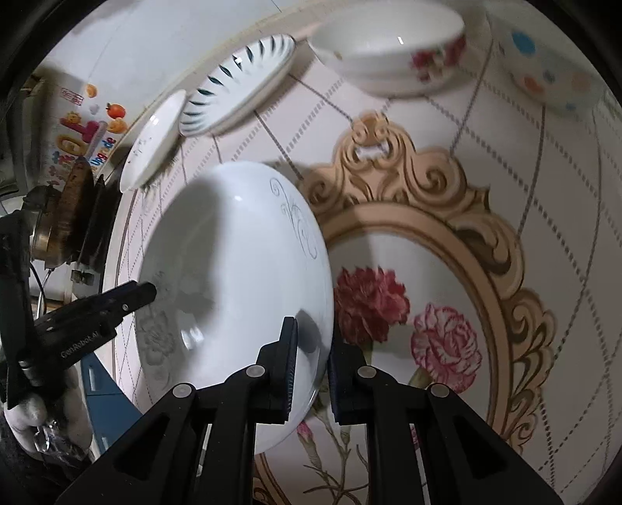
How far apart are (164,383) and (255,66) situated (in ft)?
1.28

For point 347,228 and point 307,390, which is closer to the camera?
point 307,390

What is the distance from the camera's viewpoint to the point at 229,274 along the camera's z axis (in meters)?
0.17

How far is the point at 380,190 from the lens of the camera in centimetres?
13.4

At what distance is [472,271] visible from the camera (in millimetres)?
102

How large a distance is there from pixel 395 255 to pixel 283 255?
0.212 ft

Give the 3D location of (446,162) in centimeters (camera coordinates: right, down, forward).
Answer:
(8.0, -6.0, 11.7)

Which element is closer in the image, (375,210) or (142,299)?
(375,210)

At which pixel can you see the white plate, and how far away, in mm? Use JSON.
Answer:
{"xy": [237, 280], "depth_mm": 167}

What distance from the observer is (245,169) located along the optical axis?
147mm

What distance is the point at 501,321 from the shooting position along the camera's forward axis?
0.09 meters

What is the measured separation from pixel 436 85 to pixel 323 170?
0.10 m

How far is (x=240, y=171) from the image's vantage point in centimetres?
15.0

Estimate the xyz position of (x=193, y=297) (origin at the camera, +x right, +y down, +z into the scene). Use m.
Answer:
(-0.099, 0.028, 0.187)

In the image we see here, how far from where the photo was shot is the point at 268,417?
0.07m

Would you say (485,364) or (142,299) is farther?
(142,299)

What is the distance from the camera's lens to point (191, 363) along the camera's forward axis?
6.83 inches

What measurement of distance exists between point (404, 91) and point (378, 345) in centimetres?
16.2
